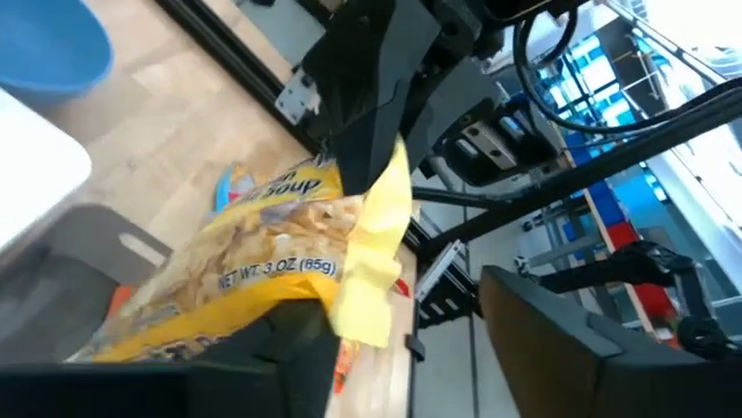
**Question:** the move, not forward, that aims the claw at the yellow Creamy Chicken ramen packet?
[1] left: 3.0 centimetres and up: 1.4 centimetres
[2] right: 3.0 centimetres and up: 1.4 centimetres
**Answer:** [1]

